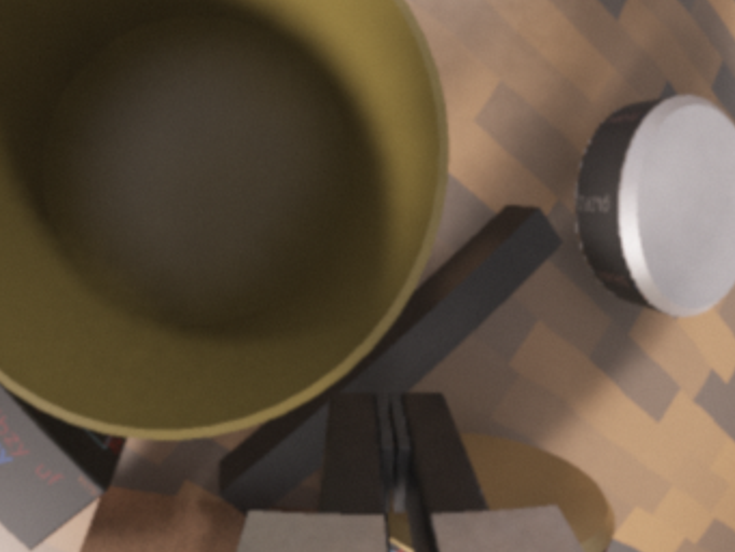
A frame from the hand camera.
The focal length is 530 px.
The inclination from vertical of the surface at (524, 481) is 0°.
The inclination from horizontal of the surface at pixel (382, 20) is 90°.
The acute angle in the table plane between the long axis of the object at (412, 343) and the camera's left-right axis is 40°.
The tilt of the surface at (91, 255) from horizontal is 0°.
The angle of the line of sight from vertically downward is 17°.
